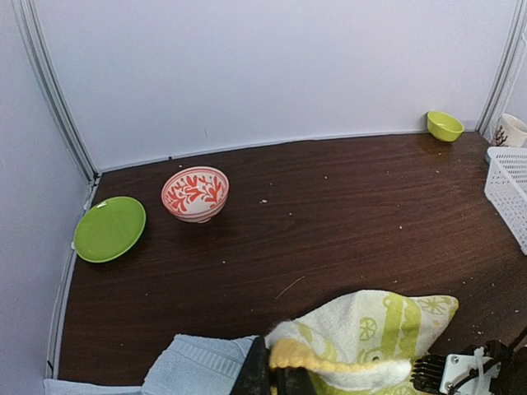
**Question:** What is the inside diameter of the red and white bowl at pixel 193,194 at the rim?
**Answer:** 11 centimetres.

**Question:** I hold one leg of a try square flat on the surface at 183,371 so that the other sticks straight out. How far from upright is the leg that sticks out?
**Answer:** 18 degrees.

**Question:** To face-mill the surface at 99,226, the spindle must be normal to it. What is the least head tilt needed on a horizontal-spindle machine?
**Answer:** 83 degrees.

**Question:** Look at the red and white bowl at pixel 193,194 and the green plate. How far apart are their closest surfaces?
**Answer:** 4 centimetres.

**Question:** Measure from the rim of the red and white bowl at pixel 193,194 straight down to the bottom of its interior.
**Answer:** 5 centimetres.

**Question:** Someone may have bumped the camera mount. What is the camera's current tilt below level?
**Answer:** 45 degrees.

